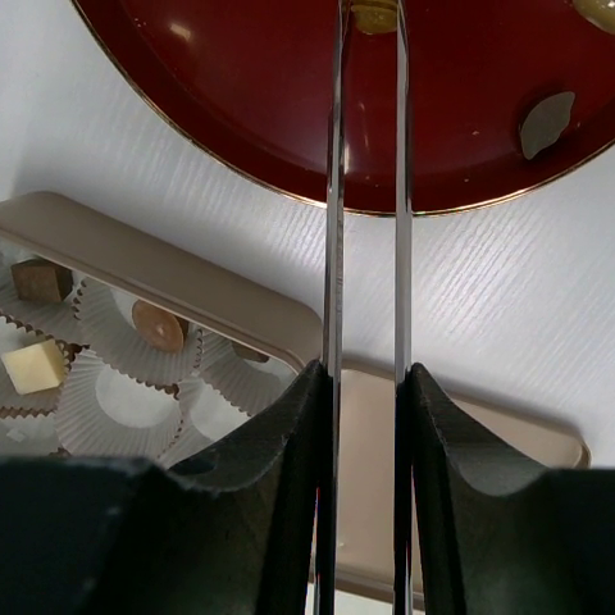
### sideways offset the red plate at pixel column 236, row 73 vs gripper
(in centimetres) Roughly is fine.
6cm to the left.

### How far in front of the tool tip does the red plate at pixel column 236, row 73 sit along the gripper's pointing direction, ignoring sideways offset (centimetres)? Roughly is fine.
Approx. 15cm.

